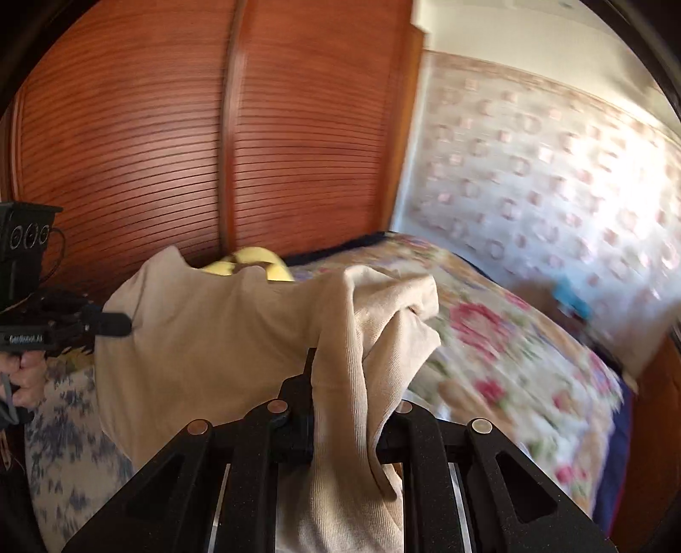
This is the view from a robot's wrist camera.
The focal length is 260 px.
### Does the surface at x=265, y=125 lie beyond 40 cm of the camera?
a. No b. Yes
b.

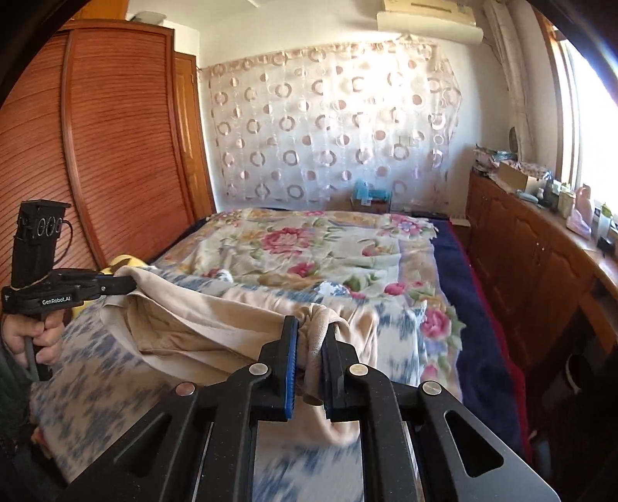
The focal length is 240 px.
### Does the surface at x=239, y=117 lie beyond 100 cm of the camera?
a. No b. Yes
b.

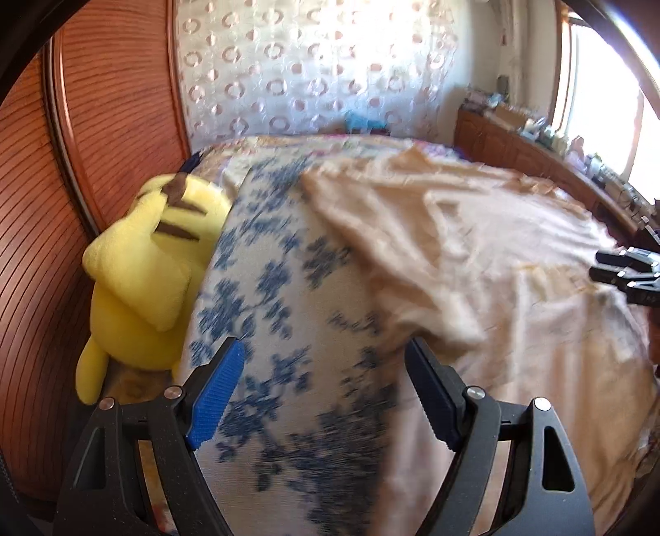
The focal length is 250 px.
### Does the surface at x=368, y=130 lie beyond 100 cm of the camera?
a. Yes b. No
a.

